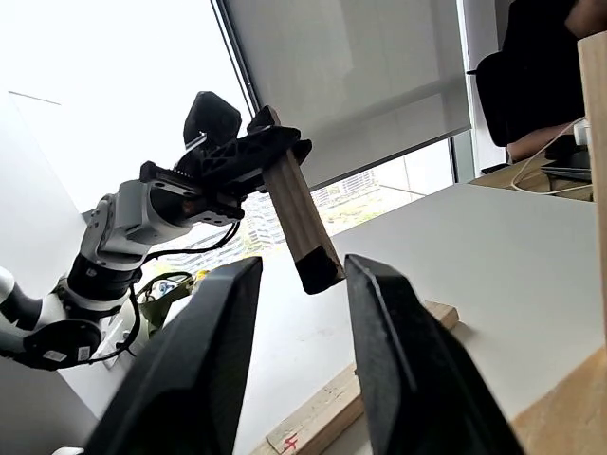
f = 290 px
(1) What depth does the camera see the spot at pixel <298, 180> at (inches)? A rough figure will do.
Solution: about 7 inches
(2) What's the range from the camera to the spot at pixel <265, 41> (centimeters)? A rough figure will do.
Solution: about 136 centimeters
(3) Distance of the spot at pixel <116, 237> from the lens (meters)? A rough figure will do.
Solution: about 0.28 meters
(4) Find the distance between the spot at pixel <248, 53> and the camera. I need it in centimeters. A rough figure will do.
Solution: about 136 centimeters
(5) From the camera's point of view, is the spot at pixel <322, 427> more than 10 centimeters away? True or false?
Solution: true
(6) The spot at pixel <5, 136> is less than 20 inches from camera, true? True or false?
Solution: false
